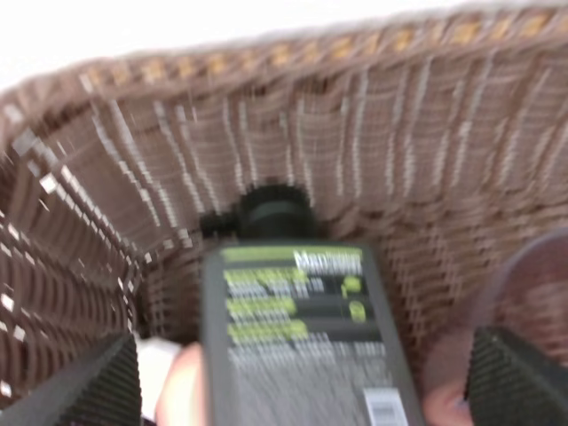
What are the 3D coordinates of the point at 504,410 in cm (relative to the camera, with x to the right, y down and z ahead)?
(4.2, 3.8, 10.6)

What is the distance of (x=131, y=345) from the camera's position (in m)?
0.12

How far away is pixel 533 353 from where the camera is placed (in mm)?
104

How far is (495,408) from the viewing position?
0.11 meters

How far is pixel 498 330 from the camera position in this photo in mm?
116

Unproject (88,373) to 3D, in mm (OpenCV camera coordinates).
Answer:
(-36, 29, 98)

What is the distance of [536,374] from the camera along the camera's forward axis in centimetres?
9.5

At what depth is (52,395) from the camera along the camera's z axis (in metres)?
0.09

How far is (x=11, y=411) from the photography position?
0.286 ft

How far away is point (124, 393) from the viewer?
0.368 ft

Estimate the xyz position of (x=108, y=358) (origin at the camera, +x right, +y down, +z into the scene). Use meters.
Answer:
(-0.035, 0.028, 0.105)

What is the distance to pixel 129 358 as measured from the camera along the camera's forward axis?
0.377ft
